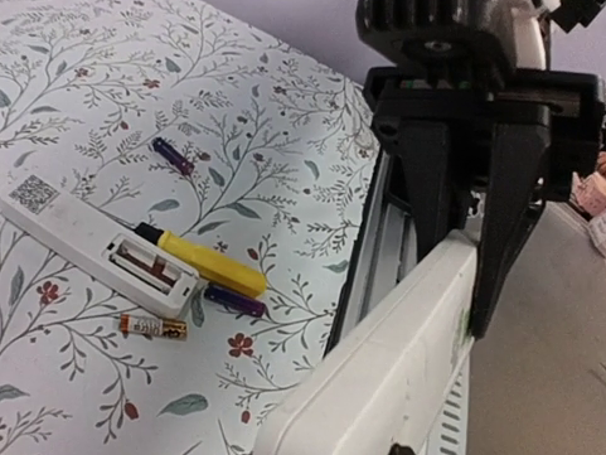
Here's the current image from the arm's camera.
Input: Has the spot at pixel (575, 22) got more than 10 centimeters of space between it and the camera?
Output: yes
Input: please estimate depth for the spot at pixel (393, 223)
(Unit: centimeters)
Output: Its depth is about 43.6 centimeters.
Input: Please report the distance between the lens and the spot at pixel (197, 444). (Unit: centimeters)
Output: Close to 22.1 centimeters.
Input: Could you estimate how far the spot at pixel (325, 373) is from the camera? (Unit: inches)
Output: The camera is 3.2 inches from the spot at pixel (325, 373).
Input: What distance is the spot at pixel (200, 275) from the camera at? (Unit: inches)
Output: About 11.5 inches from the camera.
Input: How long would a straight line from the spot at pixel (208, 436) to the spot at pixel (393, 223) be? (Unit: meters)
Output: approx 0.286 meters
